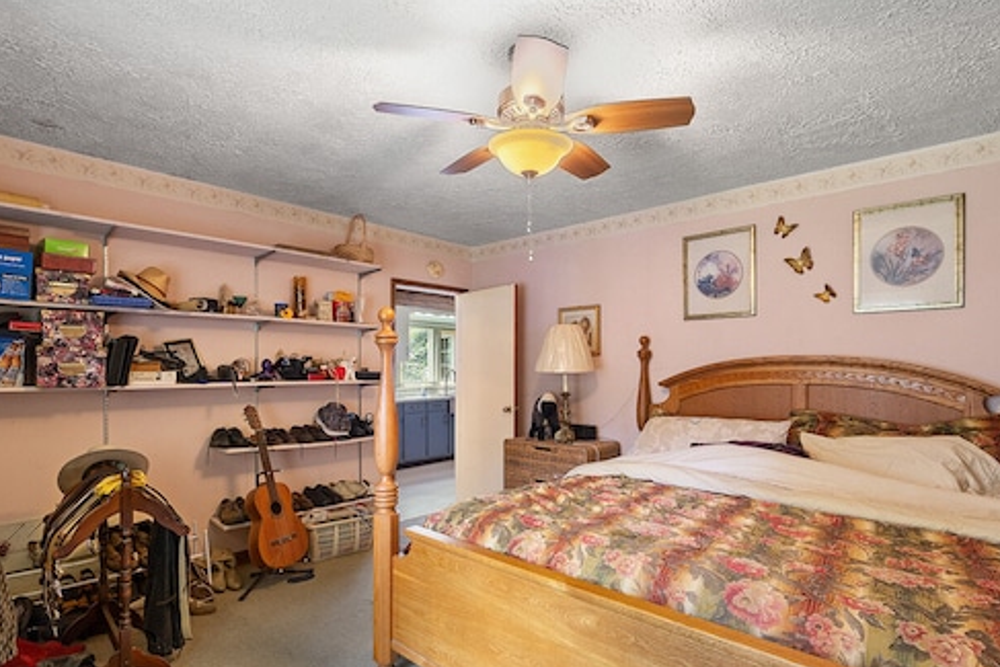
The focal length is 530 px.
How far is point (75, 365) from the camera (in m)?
2.69
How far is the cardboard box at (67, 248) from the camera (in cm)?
273.0
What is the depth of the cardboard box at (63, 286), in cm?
269.1
